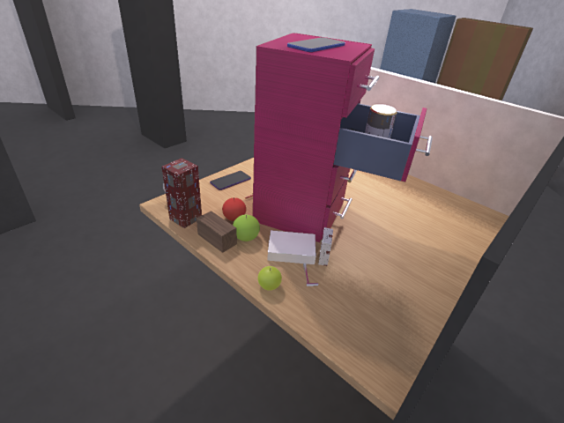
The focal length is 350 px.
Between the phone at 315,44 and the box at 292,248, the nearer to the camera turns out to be the phone.
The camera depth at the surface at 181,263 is 200 centimetres.
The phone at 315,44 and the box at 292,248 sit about 53 centimetres from each other.
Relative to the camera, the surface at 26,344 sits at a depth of 154 centimetres.
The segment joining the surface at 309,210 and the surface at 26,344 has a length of 143 centimetres.
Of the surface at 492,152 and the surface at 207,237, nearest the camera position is the surface at 207,237.
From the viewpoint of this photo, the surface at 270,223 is 112 centimetres away.
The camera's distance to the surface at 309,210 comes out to 103 centimetres.
